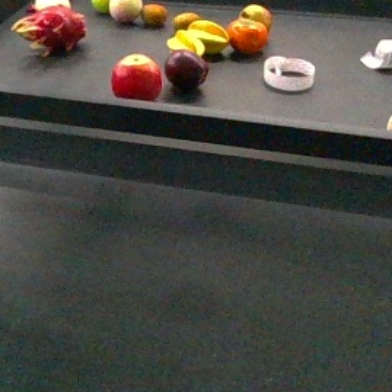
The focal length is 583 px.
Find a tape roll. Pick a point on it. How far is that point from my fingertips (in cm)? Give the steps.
Where the fingertips would meet: at (196, 254), depth ≈ 10.0 cm
Tape roll: at (289, 73), depth ≈ 111.3 cm
Forward = object depth − fingertip depth = 111.3 − 10.0 = 101.3 cm
Right of the fingertips ≈ 25.8 cm
Down from the fingertips ≈ -11.8 cm
Distance = √(forward² + right² + down²) = √(101.3² + 25.8² + (-11.8)²) = 105.2 cm
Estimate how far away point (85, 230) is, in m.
0.751
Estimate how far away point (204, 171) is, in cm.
81.3
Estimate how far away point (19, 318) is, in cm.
63.1
